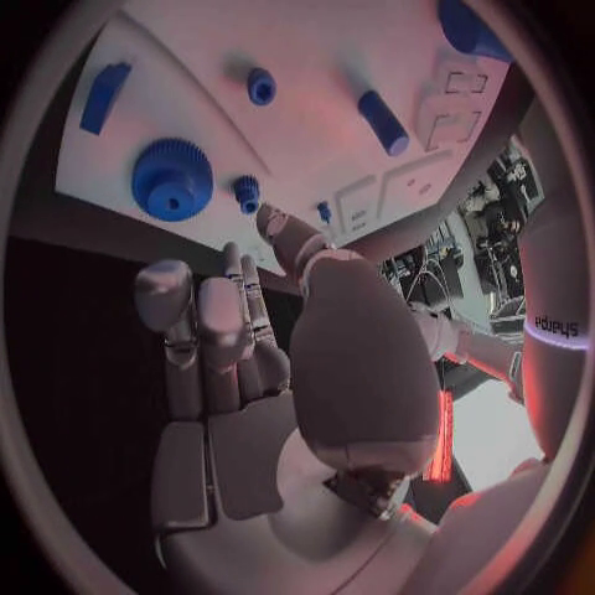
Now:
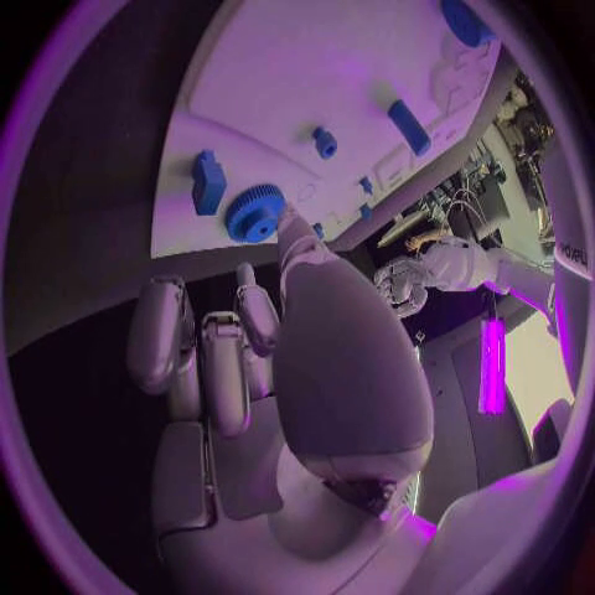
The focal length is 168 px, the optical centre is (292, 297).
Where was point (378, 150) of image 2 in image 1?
[344, 167]
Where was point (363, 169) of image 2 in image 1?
[323, 190]
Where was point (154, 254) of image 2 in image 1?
[57, 186]
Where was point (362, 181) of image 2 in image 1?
[320, 206]
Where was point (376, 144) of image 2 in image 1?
[342, 155]
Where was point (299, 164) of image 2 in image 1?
[236, 131]
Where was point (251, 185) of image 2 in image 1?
[173, 135]
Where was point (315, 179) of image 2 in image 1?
[258, 168]
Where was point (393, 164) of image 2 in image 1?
[359, 196]
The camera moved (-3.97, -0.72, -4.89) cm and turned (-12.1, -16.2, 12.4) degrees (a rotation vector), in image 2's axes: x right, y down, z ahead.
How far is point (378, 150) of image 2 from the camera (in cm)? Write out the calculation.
Match in image 1: (344, 167)
Lens distortion: too large to triangulate
Estimated depth ≈ 15.3 cm
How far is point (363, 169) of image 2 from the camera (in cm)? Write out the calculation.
Match in image 1: (323, 190)
Lens distortion: too large to triangulate
Estimated depth ≈ 17.9 cm
